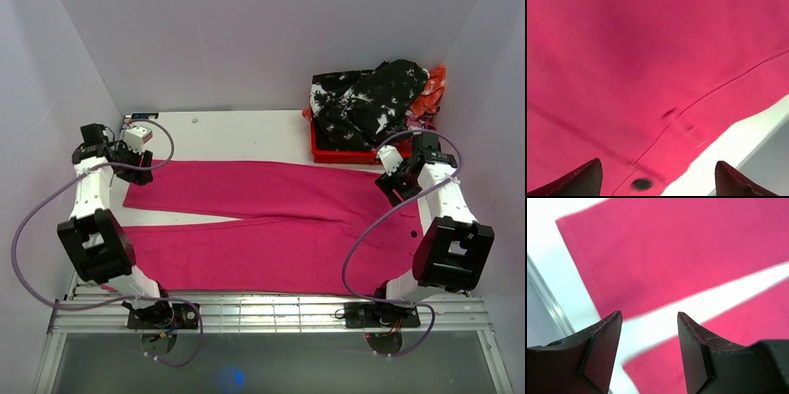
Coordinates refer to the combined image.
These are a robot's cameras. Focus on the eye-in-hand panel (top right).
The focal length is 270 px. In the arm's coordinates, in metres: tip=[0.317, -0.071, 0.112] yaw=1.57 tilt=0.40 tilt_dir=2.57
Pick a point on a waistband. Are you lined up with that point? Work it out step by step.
Waistband: pixel (722, 106)
Where the gripper would land: (636, 96)
Gap right in the image ≈ 0.082 m
Gap up in the image ≈ -0.016 m
Image right, in the arm's axes = (cos(yaw), sin(yaw)) = (cos(1.57), sin(1.57)) = (0.001, 1.000)
Image up, in the arm's axes = (-sin(yaw), cos(yaw)) = (-1.000, 0.001)
Move = gap right * image right + gap up * image up = 0.082 * (0.001, 1.000) + (-0.016) * (-1.000, 0.001) = (0.016, 0.082) m
Target = tip + move = (0.317, -0.071) + (0.016, 0.082) = (0.333, 0.011) m
Distance to move = sqrt(0.016^2 + 0.082^2) = 0.084 m
Lined up (within 0.02 m)? 0.084 >= 0.02, so no
